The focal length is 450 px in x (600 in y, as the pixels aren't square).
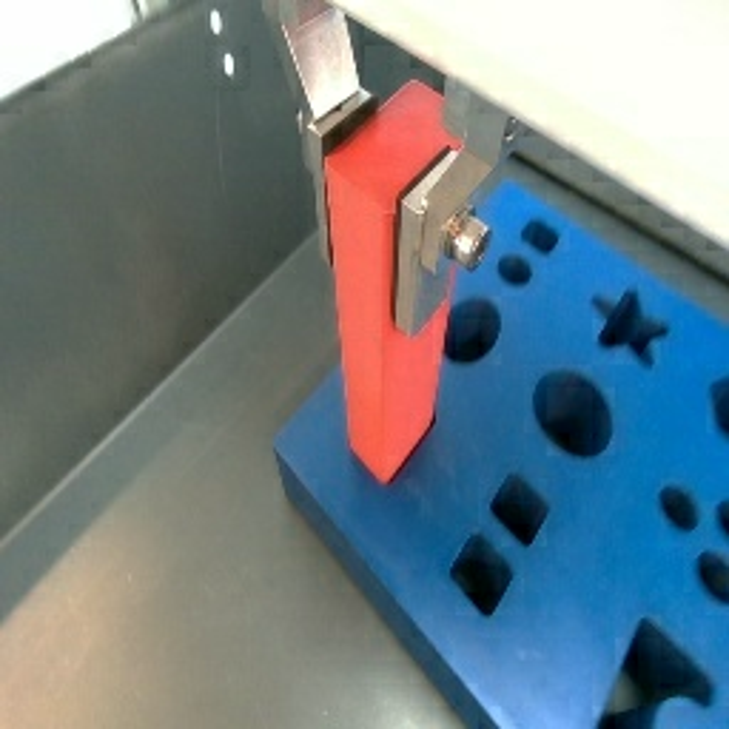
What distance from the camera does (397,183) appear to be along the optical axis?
0.384 ft

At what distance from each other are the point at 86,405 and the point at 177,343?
0.065 meters

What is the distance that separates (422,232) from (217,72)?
225 millimetres

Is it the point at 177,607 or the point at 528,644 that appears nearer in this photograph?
the point at 528,644

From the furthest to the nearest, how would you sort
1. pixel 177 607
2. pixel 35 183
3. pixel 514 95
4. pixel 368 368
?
pixel 177 607
pixel 35 183
pixel 368 368
pixel 514 95

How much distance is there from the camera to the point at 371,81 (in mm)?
380

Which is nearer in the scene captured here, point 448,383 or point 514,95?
point 514,95

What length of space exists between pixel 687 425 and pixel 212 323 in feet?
1.014

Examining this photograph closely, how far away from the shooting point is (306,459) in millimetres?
236

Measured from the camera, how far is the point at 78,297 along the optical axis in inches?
10.19

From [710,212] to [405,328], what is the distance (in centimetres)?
8.8

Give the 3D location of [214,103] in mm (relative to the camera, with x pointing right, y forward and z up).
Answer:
(-91, 284, 126)

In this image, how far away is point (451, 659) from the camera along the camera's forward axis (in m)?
0.193

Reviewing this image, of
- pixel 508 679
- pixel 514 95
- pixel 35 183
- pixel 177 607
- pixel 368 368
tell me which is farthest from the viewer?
pixel 177 607

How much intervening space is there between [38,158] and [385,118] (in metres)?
0.197

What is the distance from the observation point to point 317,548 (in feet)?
0.870

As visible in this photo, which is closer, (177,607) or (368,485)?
(368,485)

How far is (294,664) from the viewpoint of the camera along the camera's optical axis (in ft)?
0.780

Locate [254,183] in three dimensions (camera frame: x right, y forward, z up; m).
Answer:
(-0.075, 0.326, 0.100)

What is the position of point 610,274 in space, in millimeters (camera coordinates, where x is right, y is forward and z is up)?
(167, 290, 44)

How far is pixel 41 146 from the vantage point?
223mm

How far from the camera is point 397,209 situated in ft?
0.378
